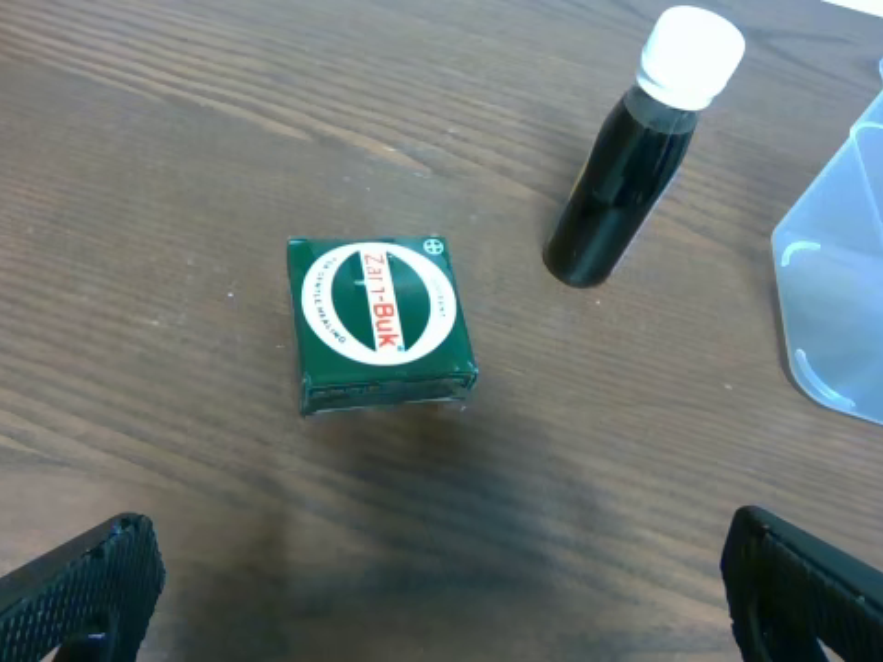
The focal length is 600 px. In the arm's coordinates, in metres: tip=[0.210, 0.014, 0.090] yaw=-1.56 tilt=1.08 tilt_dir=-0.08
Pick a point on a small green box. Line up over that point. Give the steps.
Small green box: at (383, 346)
Where the gripper would land: (360, 640)
Offset right in the picture ~ -0.001 m
Offset up in the picture ~ 0.088 m
Picture right, in the arm's axes = (cos(yaw), sin(yaw)) = (cos(-1.56), sin(-1.56)) = (0.011, -1.000)
Picture up, in the arm's axes = (-sin(yaw), cos(yaw)) = (1.000, 0.011)
Move = offset right * picture right + offset up * picture up = -0.001 * (0.011, -1.000) + 0.088 * (1.000, 0.011) = (0.088, 0.002) m
Target = tip + move = (0.210, 0.014) + (0.088, 0.002) = (0.298, 0.016) m
Length of the move = sqrt(0.088**2 + 0.002**2) = 0.088 m
Lined up already (within 0.02 m)? 0.088 >= 0.02, so no
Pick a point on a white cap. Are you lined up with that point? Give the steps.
White cap: at (694, 46)
Where the gripper would land: (360, 640)
Offset right in the picture ~ 0.087 m
Offset up in the picture ~ 0.161 m
Picture right, in the arm's axes = (cos(yaw), sin(yaw)) = (cos(-1.56), sin(-1.56)) = (0.011, -1.000)
Picture up, in the arm's axes = (-sin(yaw), cos(yaw)) = (1.000, 0.011)
Move = offset right * picture right + offset up * picture up = 0.087 * (0.011, -1.000) + 0.161 * (1.000, 0.011) = (0.162, -0.085) m
Target = tip + move = (0.210, 0.014) + (0.162, -0.085) = (0.372, -0.071) m
Length of the move = sqrt(0.162**2 + (-0.085)**2) = 0.183 m
Lined up (within 0.02 m)? 0.183 >= 0.02, so no
